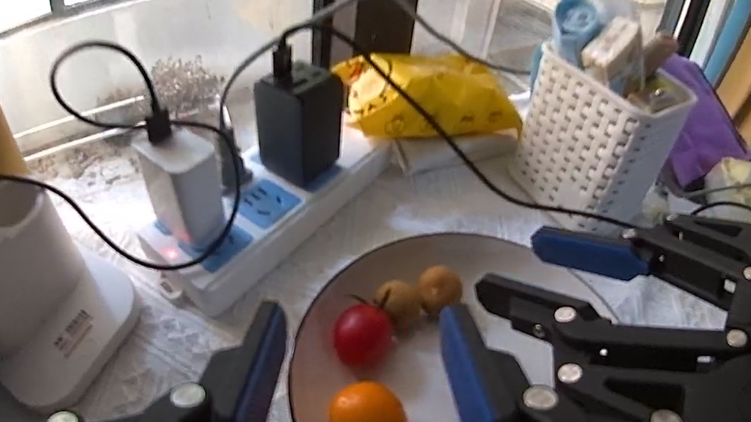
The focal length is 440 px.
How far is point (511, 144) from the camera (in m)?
0.344
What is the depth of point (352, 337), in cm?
19.6
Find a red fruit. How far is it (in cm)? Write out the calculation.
Pixel: (364, 329)
Endpoints: (363, 303), (363, 368)
Span in the image = 368 - 303 = 65 px
Real span ≈ 3.1 cm
Depth = focal length * real span / span in the image = 440 * 3.1 / 65 = 21.0 cm
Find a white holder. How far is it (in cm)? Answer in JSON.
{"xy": [44, 310], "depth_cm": 19.0}
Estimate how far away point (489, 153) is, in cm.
34.1
